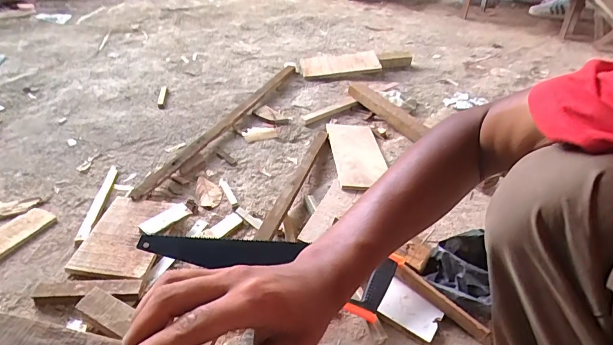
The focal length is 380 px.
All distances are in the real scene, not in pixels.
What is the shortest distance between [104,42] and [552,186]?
182.4 cm

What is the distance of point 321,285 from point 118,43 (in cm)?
172.5

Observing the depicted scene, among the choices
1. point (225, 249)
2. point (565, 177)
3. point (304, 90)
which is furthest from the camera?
point (304, 90)

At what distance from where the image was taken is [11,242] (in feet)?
2.409

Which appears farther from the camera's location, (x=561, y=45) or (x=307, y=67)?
(x=561, y=45)

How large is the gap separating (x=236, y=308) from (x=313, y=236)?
0.508m

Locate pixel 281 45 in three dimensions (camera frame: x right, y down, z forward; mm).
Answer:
(-114, -586, 1737)

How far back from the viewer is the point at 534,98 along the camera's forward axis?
30.2 cm

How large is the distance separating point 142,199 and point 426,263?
620 millimetres

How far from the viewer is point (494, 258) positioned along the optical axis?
303 millimetres

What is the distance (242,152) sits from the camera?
1.024 meters

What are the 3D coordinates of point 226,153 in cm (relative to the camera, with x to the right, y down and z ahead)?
(-21.7, -5.1, 101.7)

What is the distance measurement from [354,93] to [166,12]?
1290 millimetres

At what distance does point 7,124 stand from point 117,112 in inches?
11.73

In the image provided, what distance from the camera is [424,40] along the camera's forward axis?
6.057 ft

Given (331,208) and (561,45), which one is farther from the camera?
(561,45)

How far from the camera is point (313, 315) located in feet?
0.880

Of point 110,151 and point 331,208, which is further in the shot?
point 110,151

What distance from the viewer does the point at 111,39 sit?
167.3 centimetres

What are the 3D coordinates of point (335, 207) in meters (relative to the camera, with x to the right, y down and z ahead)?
(0.064, 0.076, 0.823)

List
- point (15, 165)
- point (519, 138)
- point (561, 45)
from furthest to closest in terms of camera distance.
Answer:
point (561, 45)
point (15, 165)
point (519, 138)

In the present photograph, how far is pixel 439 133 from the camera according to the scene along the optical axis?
0.381m

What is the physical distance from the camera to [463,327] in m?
0.629
